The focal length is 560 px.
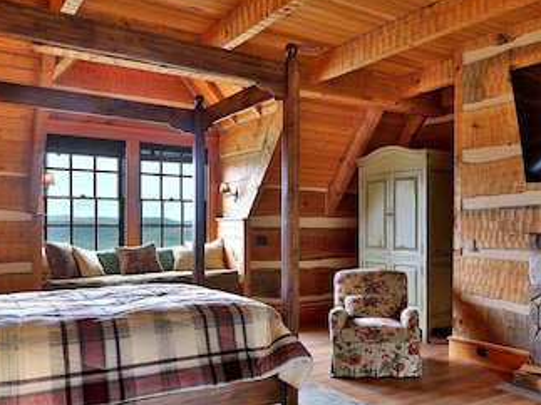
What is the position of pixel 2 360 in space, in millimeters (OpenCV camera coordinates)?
(-1101, 667, 2518)

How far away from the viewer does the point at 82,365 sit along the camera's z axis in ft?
8.62

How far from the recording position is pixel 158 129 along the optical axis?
742cm

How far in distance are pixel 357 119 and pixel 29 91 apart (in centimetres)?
337

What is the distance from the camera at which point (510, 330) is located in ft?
14.2

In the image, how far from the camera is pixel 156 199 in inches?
297

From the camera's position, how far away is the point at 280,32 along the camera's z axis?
4879 millimetres

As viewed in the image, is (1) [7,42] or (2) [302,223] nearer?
(1) [7,42]

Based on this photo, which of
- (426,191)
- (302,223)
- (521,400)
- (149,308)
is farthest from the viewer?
(302,223)

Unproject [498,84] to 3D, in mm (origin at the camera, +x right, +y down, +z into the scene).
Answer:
(1871, -973, 4450)

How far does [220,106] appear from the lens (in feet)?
14.9

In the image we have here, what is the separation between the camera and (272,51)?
17.8 feet

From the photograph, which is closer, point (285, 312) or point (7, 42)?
point (285, 312)

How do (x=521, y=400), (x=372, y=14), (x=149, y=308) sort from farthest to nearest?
(x=372, y=14), (x=521, y=400), (x=149, y=308)

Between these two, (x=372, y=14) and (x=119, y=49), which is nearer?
(x=119, y=49)

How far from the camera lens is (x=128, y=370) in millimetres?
2697

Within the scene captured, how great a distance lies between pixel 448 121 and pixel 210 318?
4.50m

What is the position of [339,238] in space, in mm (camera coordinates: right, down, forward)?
(923, 480, 7392)

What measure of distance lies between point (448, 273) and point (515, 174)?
181 cm

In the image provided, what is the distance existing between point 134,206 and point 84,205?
0.56 meters

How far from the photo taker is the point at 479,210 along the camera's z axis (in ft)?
15.2

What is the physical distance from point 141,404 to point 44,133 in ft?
14.1

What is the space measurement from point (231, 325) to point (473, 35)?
328 centimetres
